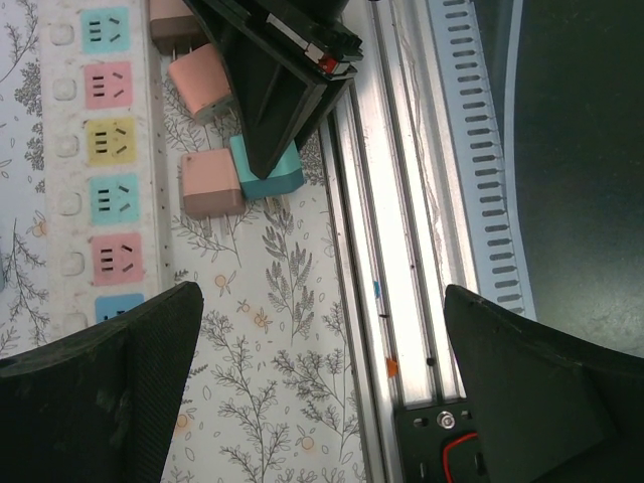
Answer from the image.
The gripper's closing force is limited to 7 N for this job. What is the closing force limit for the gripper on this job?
7 N
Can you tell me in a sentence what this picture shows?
A black gripper is over a table with a plant-patterned covering, close to some pink and teal blocks, with a power strip with colourful sockets on one side and metal rails on the other.
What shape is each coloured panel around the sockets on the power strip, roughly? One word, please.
Square
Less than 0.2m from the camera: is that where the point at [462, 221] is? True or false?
false
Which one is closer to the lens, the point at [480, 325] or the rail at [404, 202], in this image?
point at [480, 325]
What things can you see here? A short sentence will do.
I can see a black gripper, pink and teal blocks, a power strip, metal rails and a leaf-patterned table covering.
